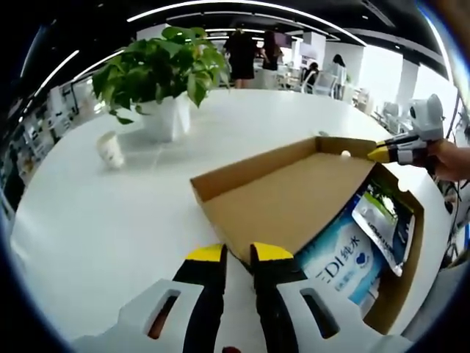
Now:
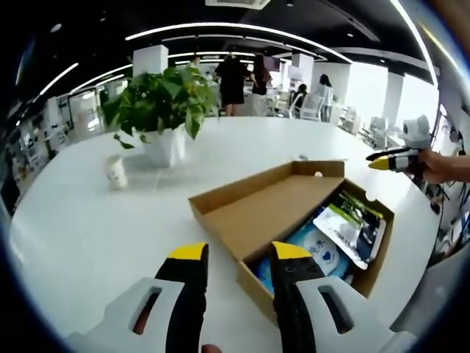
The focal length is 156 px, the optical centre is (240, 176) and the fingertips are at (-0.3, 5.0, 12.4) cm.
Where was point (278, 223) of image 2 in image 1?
[303, 215]
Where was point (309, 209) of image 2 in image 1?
[343, 197]
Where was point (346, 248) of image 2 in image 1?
[383, 249]
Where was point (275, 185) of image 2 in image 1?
[295, 164]
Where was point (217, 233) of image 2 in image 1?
[223, 224]
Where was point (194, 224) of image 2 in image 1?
[198, 211]
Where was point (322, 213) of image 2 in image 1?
[358, 204]
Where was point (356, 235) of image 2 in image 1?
[392, 233]
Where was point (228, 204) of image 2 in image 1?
[239, 186]
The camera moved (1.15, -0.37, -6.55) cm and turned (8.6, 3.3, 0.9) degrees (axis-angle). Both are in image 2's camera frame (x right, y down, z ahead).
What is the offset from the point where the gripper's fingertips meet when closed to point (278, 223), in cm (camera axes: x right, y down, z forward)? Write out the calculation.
Match in image 1: (303, 215)
Lens distortion: too large to triangulate
Depth ≈ 20.4 cm
Right of the camera ≈ 5.3 cm
Down from the camera ≈ 6.6 cm
From the fingertips = (right, down, depth) - fingertips = (5.3, 6.6, 20.4) - (-0.3, 5.0, 12.4) = (5.6, 1.6, 8.0) cm
If I closed now, would that point be between the fingertips? no
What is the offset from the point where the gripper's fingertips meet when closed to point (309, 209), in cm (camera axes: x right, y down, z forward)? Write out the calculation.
Match in image 1: (343, 197)
Lens distortion: too large to triangulate
Depth ≈ 21.8 cm
Right of the camera ≈ 10.6 cm
Down from the camera ≈ 5.1 cm
From the fingertips = (right, down, depth) - fingertips = (10.6, 5.1, 21.8) - (-0.3, 5.0, 12.4) = (10.9, 0.1, 9.4) cm
If I closed now, would that point be between the fingertips? no
